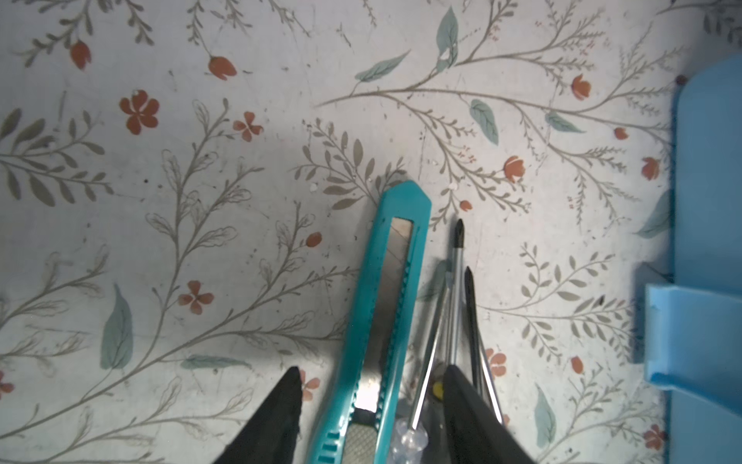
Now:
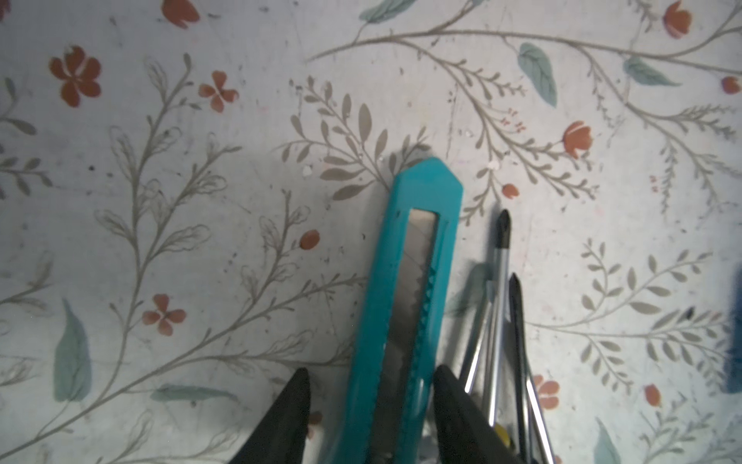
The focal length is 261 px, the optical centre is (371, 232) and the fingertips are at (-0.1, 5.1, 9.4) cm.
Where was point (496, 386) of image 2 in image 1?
[455, 356]
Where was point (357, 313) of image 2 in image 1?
[350, 298]
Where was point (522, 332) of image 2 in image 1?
[475, 313]
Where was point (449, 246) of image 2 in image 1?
[420, 246]
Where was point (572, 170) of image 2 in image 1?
[511, 191]
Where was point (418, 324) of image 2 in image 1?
[397, 306]
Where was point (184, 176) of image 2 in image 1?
[219, 189]
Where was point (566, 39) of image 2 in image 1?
[504, 97]
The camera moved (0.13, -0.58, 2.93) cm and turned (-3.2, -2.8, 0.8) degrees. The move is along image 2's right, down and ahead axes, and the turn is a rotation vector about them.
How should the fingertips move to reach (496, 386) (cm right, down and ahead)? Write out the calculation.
Match in image 1: (455, 356)
Lens distortion: small
With the camera's turn undone = (455, 356) rotated by (3.2, 2.8, -0.8) degrees = (469, 339)
Disparity in y = 339 - 386 = -47 px
Pixels from centre = 339 - 232 = 107 px
Depth = (focal length · move down - pixels from centre · move ahead) / disparity = (261 · (-0.58) - 107 · 2.93) / (-47) = (-151.38 - 313.51) / (-47) = -464.89 / (-47) = 9.9 cm
Right of the camera ≈ 4.8 cm
Down from the camera ≈ 5.5 cm
From the fingertips = (right, down, depth) - fingertips = (4.8, 5.5, 9.9) - (-0.1, 5.1, 9.4) = (4.9, 0.4, 0.5) cm
Would the fingertips close on that exact spot? maybe
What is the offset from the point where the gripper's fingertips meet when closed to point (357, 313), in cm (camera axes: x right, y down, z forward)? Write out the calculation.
Match in image 1: (350, 298)
Lens distortion: small
With the camera's turn undone = (350, 298) rotated by (3.2, 2.8, -0.8) degrees = (364, 283)
Disparity in y = 283 - 313 = -30 px
Pixels from centre = 283 - 232 = 51 px
Depth = (focal length · move down - pixels from centre · move ahead) / disparity = (261 · (-0.58) - 51 · 2.93) / (-30) = (-151.38 - 149.43) / (-30) = -300.81 / (-30) = 10.0 cm
Right of the camera ≈ -0.5 cm
Down from the camera ≈ 2.9 cm
From the fingertips = (right, down, depth) - fingertips = (-0.5, 2.9, 10.0) - (-0.1, 5.1, 9.4) = (-0.4, -2.2, 0.6) cm
Would the fingertips close on that exact spot? no
